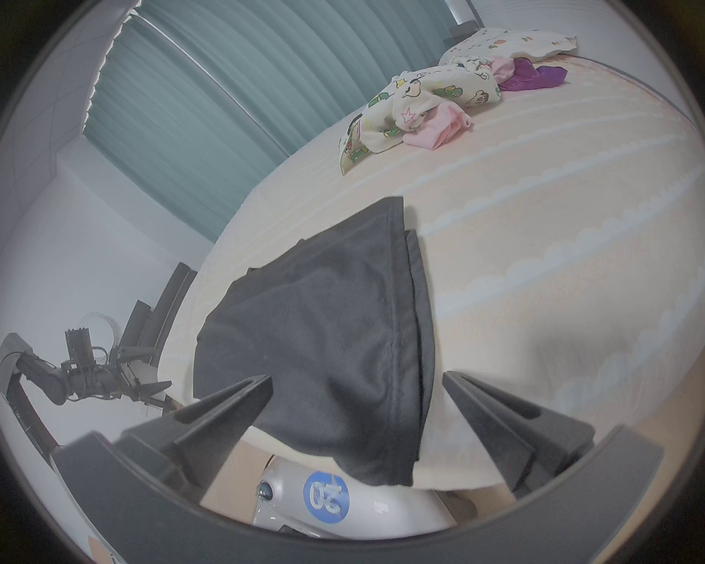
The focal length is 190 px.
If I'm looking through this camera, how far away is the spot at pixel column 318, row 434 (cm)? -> Approx. 10.7 cm
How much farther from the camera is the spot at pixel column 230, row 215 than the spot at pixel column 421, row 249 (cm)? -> Approx. 172.4 cm
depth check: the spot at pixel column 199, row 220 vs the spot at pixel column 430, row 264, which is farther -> The spot at pixel column 199, row 220
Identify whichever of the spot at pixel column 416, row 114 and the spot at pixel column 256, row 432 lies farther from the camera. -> The spot at pixel column 416, row 114
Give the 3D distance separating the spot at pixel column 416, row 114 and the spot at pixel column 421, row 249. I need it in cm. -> Approx. 22.5 cm
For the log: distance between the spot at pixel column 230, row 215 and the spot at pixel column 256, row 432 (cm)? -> Approx. 233.5 cm
